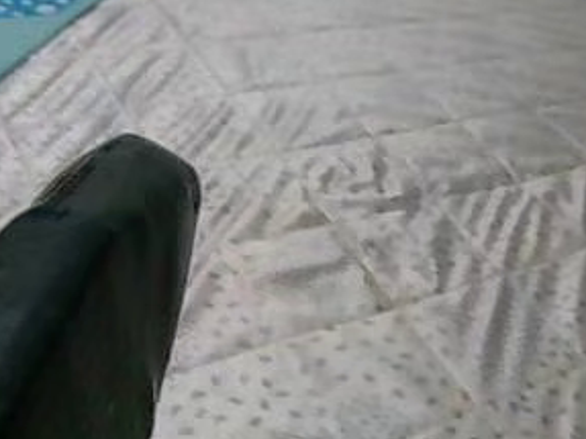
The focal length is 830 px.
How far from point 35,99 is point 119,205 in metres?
0.67

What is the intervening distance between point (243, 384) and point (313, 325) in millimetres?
66

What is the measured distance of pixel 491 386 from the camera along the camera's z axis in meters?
0.54

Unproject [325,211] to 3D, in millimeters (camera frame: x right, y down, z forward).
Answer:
(26, -7, 653)

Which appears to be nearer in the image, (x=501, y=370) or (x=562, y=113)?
(x=501, y=370)

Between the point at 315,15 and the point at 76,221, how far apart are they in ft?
2.79

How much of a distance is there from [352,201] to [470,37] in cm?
34.0

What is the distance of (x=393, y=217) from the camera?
65.6 cm

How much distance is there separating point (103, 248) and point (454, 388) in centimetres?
48.8

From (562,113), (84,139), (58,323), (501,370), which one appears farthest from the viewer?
(562,113)

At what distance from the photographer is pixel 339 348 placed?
0.55 m

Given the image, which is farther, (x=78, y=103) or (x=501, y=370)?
(x=78, y=103)

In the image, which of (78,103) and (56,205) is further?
(78,103)

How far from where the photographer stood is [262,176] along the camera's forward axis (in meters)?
0.68

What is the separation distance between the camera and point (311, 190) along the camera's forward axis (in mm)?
670

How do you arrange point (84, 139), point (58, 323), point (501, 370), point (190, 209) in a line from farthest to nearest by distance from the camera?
point (84, 139), point (501, 370), point (190, 209), point (58, 323)

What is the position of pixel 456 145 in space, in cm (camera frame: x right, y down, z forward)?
(14.8, -6.7, 74.4)

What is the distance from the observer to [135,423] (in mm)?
87

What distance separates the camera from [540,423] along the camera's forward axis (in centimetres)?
52.4

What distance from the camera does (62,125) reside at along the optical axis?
69.3 centimetres

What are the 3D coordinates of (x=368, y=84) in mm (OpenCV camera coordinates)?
(74, -132, 803)

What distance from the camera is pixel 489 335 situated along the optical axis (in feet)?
1.89
